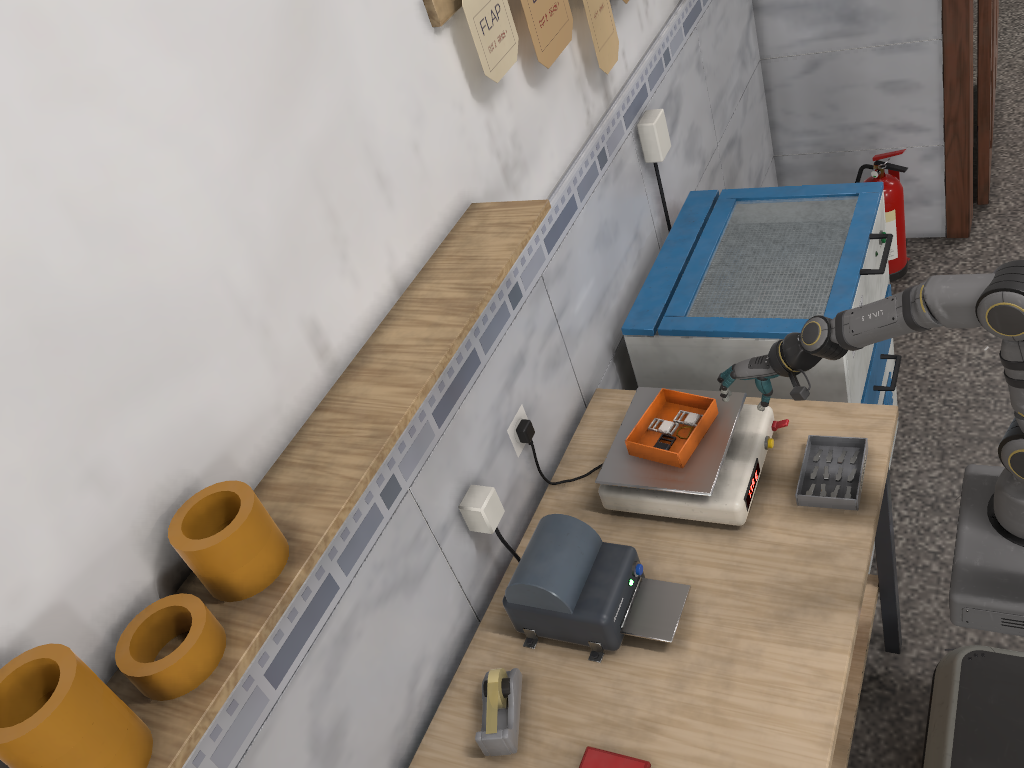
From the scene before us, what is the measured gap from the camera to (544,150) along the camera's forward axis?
199.1 cm

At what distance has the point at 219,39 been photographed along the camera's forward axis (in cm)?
120.4

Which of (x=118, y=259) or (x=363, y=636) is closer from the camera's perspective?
(x=118, y=259)

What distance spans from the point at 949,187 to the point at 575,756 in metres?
2.700

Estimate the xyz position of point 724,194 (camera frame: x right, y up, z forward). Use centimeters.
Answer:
(56.9, 50.7, 254.5)

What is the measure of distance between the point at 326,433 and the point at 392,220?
1.297 ft

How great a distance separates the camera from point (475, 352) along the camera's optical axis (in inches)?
69.56

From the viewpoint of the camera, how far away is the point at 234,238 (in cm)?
124.4

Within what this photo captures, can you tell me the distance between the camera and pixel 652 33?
8.159ft

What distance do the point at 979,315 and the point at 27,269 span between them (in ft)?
3.880

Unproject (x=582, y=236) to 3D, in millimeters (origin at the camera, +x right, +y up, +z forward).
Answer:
(159, 334, 2152)

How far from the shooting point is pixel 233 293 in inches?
49.10

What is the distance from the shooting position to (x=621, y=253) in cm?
235.5

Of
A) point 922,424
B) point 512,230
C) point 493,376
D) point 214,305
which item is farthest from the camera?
point 922,424

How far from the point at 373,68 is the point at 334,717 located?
1004 millimetres

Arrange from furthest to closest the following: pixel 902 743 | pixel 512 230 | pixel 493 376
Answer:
pixel 902 743, pixel 493 376, pixel 512 230

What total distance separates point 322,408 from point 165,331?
0.969ft

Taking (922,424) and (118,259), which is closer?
(118,259)

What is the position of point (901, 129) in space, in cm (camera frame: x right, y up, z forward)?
(136.5, 89.2, 333.5)

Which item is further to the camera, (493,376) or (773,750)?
(493,376)

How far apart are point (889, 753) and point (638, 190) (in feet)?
4.828

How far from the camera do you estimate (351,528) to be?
1.471 meters

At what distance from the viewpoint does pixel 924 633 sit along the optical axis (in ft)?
7.828
